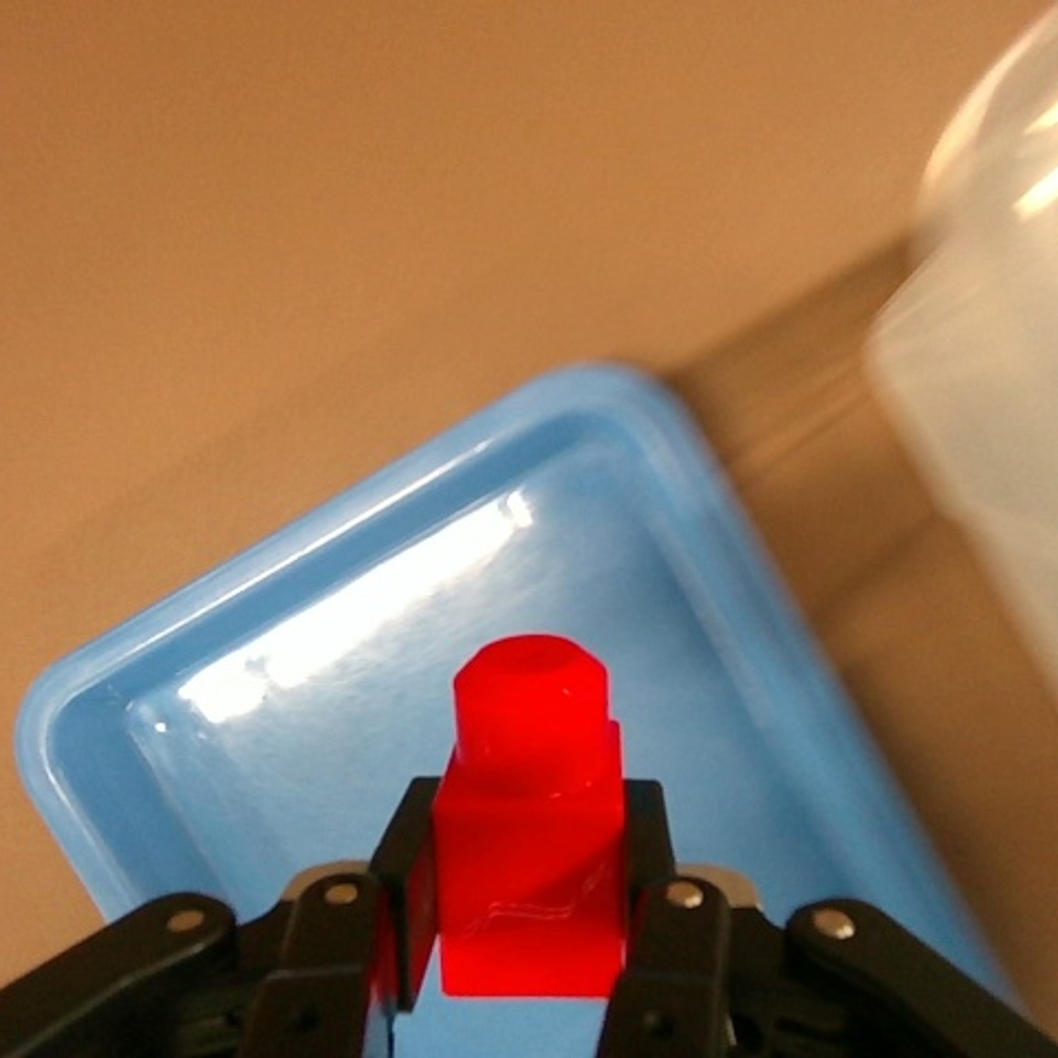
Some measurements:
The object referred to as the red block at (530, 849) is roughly 2.3 inches long.
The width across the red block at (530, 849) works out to 1.2 inches.
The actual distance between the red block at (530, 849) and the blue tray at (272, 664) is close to 8.6 inches.
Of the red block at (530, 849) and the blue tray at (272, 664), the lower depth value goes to the red block.
